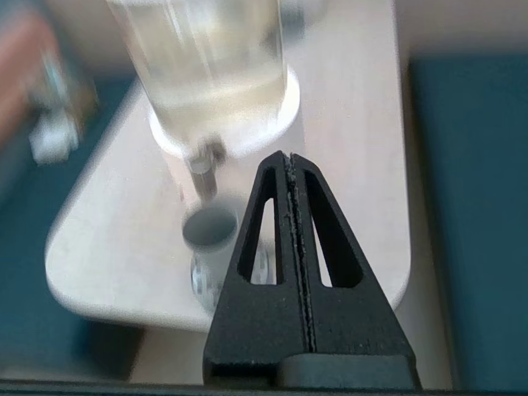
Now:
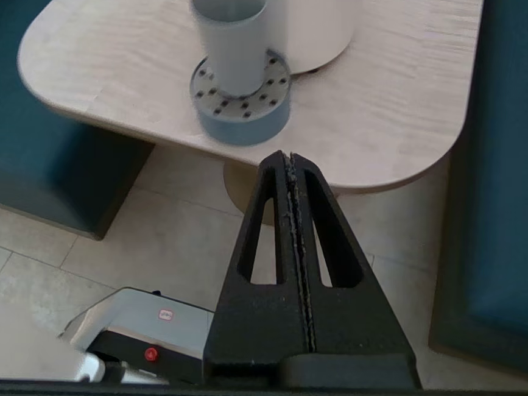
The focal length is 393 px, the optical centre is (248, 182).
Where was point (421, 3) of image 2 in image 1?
[359, 170]
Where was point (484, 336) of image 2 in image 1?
out of view
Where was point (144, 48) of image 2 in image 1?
[147, 247]
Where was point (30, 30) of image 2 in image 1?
[51, 245]
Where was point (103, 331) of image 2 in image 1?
out of view
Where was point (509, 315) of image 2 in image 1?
out of view
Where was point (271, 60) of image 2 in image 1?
hidden
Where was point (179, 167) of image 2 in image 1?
hidden
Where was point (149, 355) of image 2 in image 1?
out of view
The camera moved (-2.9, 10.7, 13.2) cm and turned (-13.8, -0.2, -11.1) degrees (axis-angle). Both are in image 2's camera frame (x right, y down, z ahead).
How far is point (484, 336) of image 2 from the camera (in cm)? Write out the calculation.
Match in image 1: out of view, so can't triangulate
Depth ≈ 73.0 cm
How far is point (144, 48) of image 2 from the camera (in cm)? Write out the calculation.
Match in image 1: (147, 247)
Lens distortion: small
With the camera's turn undone = (147, 247) rotated by (13.8, 0.2, 11.1) degrees = (148, 132)
Shift in y = 132 - 48 = 84 px
Pixels from centre = 132 - 182 = -50 px
Depth = (focal length × move down - pixels from centre × move ahead) / shift = (393 × 10.7 - (-50) × 13.2) / 84 = (4205.1 - (-660)) / 84 = 4865.1 / 84 = 57.9 cm
